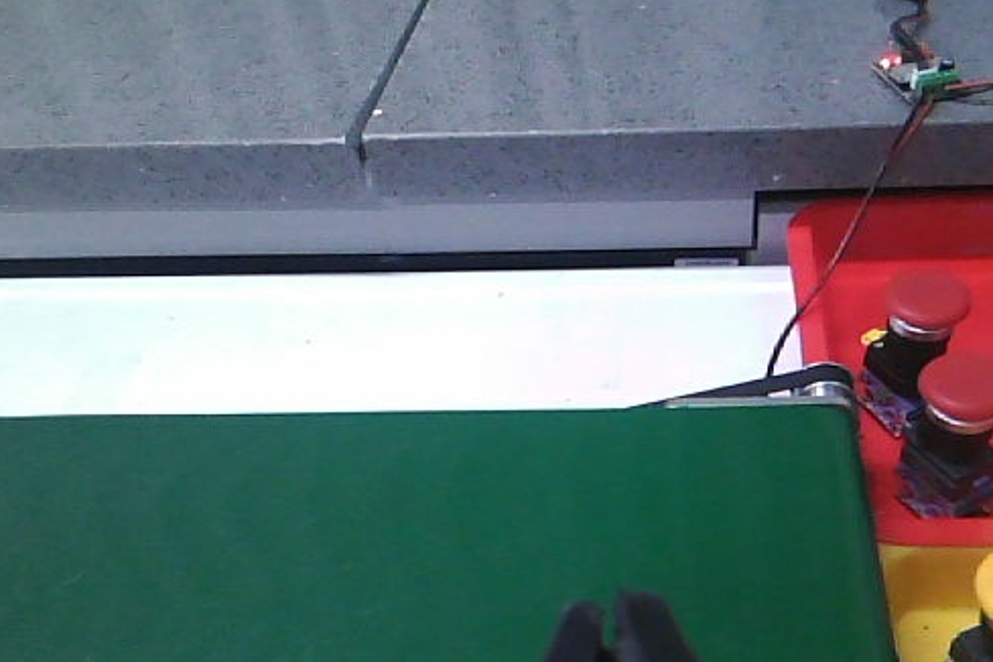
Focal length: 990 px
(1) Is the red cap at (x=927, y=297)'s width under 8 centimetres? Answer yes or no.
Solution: Yes
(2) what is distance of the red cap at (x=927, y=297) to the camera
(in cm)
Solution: 44.1 centimetres
